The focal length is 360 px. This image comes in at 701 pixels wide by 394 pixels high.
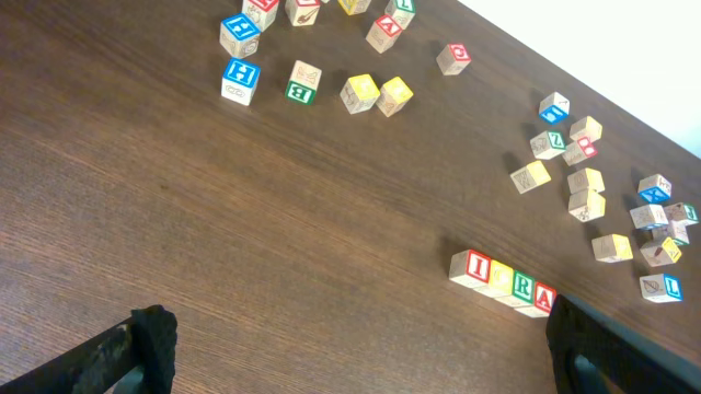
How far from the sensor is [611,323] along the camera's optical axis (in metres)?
0.076

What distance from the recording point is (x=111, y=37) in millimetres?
345

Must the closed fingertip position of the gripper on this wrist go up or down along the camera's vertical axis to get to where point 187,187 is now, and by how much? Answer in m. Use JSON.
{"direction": "up", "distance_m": 0.043}

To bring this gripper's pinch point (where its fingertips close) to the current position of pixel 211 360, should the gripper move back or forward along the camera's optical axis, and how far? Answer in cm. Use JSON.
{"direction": "forward", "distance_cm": 18.7}

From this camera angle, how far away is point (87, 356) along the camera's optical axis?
0.068 metres

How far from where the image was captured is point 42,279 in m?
0.261

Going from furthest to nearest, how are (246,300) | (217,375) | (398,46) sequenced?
(398,46) → (246,300) → (217,375)

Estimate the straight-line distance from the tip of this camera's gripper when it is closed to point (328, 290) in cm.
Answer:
24.8

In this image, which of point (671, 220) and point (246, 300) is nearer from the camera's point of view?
point (246, 300)

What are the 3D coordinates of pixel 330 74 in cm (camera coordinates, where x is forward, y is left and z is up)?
(42.8, 2.5, 14.8)

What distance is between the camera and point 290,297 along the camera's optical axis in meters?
0.322

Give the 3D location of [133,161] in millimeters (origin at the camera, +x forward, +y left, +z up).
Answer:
(312, 193, 32)

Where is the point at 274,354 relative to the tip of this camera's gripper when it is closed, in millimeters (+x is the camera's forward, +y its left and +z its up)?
(206, 64, -99)

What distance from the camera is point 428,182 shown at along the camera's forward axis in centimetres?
42.7

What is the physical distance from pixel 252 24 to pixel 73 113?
7.41 inches

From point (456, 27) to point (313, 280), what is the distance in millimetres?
459

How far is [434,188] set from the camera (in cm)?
42.6

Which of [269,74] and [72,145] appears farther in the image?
[269,74]

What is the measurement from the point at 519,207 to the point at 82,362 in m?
0.488

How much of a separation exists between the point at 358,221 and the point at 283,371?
0.157m

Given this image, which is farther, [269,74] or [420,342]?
[269,74]

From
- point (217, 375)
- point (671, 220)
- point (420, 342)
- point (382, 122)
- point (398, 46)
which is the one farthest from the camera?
point (671, 220)

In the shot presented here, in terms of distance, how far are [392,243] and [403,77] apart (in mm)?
233

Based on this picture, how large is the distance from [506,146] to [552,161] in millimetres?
88

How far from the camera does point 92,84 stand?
32.3 cm

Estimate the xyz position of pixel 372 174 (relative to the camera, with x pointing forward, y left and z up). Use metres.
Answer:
(0.401, -0.024, 0.026)

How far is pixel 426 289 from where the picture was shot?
0.375 m
